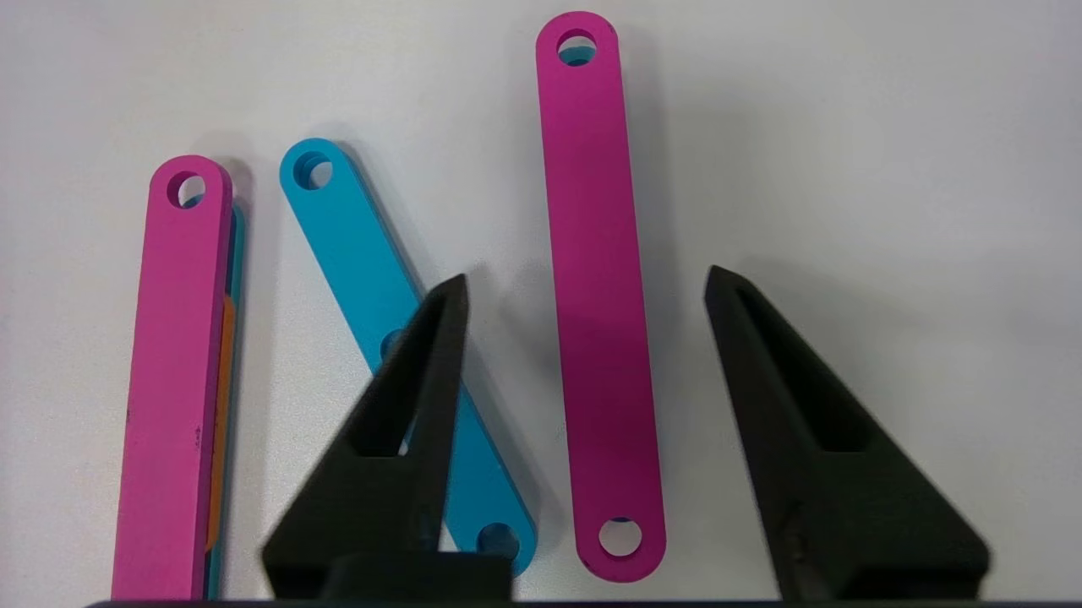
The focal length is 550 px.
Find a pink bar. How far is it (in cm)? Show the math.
Position in the image: (159, 556)
Opposite edges: (131, 375), (216, 382)
Size in pixels = sqrt((216 - 131)^2 + (382 - 375)^2) = 85 px
Real size: about 2.0 cm
Distance = focal length * real size / size in pixels = 550 * 2.0 / 85 = 12.9 cm
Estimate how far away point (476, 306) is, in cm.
13.8
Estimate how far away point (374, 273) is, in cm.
13.3
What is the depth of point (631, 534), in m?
0.13
